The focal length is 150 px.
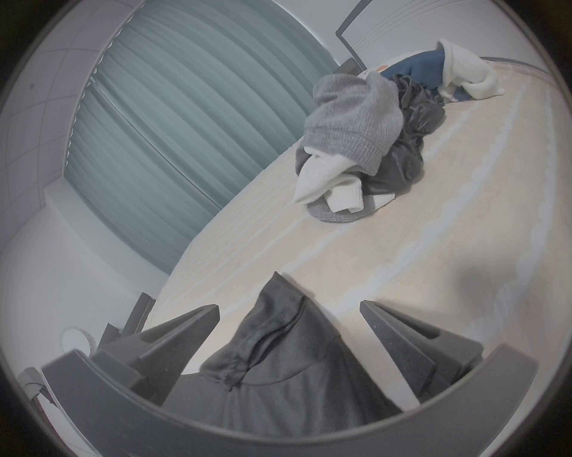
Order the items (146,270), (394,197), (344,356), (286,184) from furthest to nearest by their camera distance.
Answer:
(146,270), (286,184), (394,197), (344,356)

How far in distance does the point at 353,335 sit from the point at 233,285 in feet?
0.731

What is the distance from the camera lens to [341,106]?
12.7 cm

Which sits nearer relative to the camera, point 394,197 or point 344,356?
point 344,356

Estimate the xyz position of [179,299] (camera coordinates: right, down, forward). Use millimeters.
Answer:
(-386, 258, 463)

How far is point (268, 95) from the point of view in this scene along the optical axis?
1.009 metres

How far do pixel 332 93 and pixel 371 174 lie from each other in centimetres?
12.4

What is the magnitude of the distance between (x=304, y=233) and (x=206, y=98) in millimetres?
1479

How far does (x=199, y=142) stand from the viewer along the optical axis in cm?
115.3

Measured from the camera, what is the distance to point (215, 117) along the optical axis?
1.060 meters

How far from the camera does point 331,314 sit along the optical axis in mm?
118

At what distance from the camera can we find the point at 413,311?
7.7cm

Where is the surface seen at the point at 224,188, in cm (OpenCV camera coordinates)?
(-58.6, -38.4, 140.7)

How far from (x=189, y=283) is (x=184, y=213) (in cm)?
132.9

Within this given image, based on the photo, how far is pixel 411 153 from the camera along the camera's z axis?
4.74 inches

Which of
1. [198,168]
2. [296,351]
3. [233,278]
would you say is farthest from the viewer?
[198,168]

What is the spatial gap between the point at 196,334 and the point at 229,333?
0.500ft

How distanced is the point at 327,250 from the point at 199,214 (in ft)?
5.521

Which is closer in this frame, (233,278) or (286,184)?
(233,278)

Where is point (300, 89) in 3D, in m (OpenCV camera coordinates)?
(0.121, -1.145, 1.002)

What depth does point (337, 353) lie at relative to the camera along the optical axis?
83mm

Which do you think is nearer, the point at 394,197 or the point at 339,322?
the point at 339,322

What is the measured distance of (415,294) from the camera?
0.083 metres
